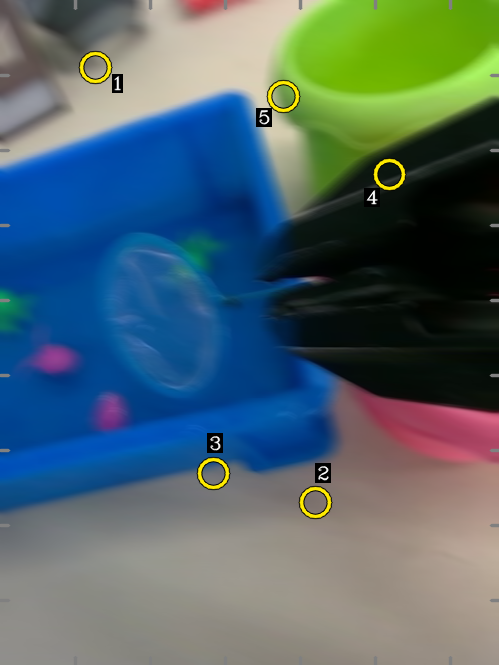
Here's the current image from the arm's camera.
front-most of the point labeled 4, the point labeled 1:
point labeled 4
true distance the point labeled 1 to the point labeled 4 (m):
0.53
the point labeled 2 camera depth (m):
0.19
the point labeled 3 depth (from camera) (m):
0.21
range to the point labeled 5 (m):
0.20
